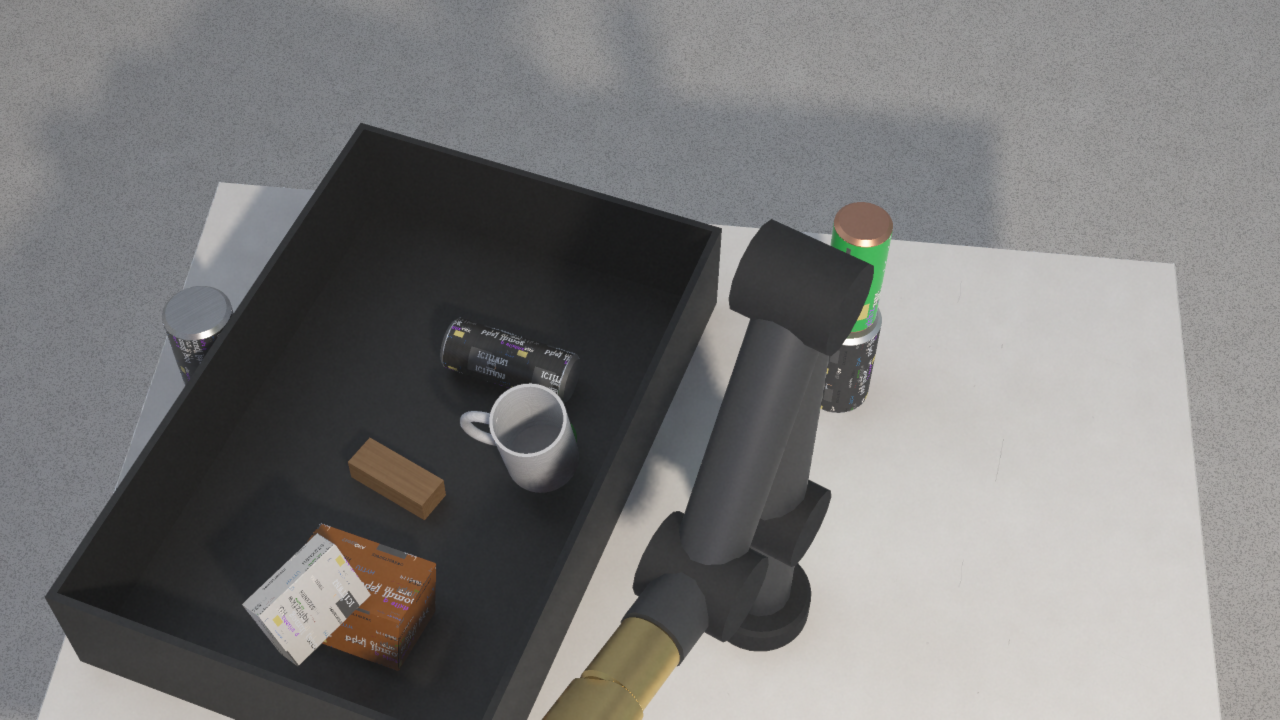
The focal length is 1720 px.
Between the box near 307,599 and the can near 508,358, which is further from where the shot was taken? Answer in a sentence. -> From the camera's viewpoint, the farther of the can near 508,358 and the box near 307,599 is the can.
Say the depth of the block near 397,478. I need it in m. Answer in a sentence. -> From the lens, the block near 397,478 is about 1.64 m away.
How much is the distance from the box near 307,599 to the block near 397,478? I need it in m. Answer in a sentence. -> The vector from the box near 307,599 to the block near 397,478 has a length of 0.22 m.
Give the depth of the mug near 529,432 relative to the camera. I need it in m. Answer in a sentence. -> By my estimate, the mug near 529,432 is 1.66 m from the camera.
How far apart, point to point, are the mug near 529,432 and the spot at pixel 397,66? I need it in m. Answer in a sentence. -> The straight-line distance between the mug near 529,432 and the spot at pixel 397,66 is 1.60 m.
